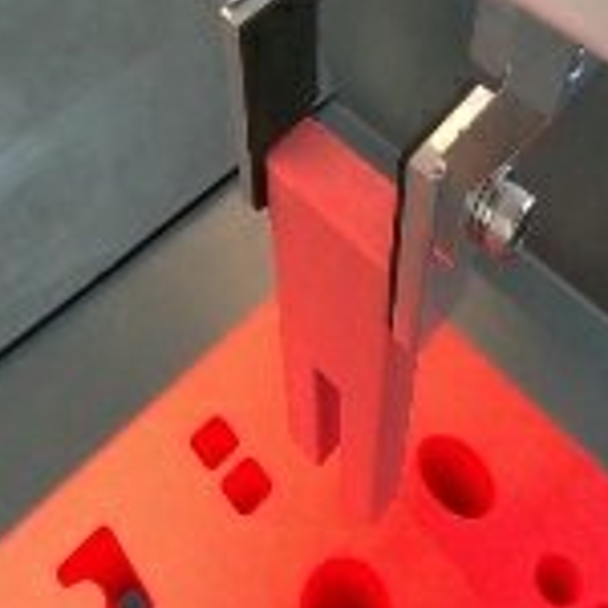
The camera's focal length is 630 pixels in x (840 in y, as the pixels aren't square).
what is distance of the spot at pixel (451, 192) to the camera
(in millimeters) 106 millimeters
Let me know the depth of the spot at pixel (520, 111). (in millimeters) 105 millimeters
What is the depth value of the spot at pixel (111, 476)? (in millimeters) 286 millimeters
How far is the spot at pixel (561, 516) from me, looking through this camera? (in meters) 0.262 meters
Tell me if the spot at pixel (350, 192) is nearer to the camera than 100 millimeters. No
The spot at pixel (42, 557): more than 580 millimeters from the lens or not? No
